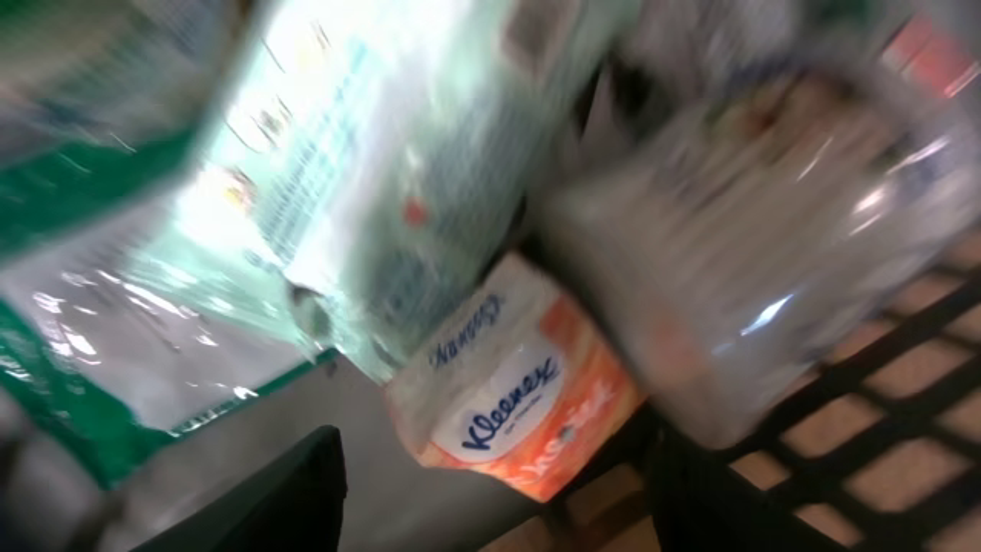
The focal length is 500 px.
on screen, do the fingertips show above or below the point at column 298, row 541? above
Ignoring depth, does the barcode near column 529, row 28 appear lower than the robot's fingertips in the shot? no
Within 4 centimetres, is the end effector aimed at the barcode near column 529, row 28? no
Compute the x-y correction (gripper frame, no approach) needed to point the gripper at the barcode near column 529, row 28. right 1.0 centimetres and up 7.3 centimetres
